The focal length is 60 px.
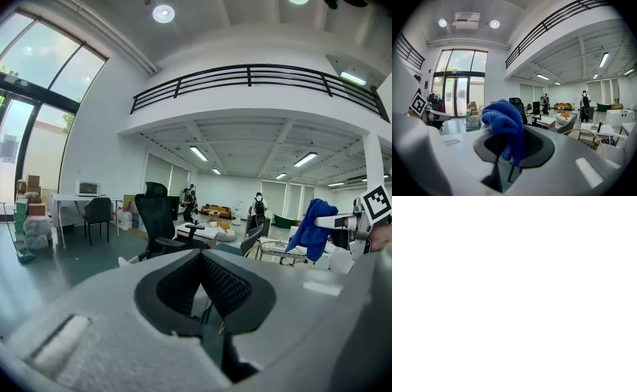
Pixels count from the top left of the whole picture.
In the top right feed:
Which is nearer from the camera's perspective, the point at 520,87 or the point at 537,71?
the point at 537,71

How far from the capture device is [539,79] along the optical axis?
4249 mm

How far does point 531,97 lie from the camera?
477.0cm

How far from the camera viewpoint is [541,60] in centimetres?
195.5

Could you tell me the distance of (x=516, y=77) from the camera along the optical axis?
3.957 m

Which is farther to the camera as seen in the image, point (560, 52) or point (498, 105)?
point (560, 52)

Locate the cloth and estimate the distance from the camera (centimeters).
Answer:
(504, 119), 7.4 centimeters

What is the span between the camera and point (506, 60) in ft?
11.105

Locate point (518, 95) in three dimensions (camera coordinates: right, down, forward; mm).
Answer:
(208, -119, 4055)

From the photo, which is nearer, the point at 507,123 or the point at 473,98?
the point at 507,123

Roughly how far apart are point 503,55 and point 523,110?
4.013 meters

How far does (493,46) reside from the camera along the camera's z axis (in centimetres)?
298.4

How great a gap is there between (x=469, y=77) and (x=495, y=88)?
170.1 centimetres

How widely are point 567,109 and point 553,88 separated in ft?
7.334

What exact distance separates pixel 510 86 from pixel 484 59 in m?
2.501

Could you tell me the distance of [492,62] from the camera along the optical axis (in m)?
3.142

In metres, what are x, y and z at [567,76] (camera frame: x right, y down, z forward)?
(3.651, -1.450, 3.181)

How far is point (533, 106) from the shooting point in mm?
4355
